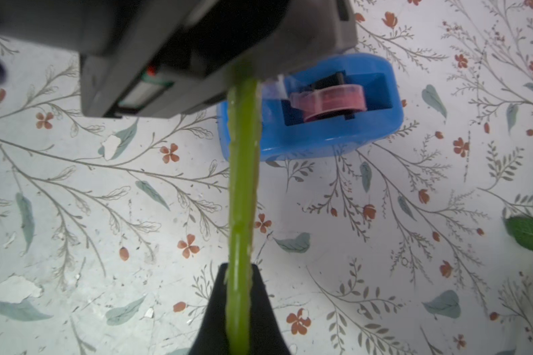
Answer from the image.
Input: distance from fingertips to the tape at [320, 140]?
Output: 8.3 cm
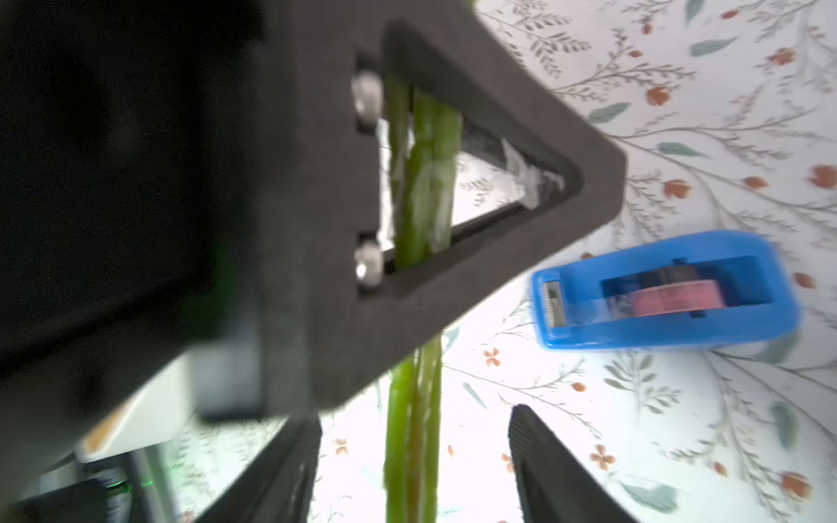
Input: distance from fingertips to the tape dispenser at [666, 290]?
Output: 14.4 cm
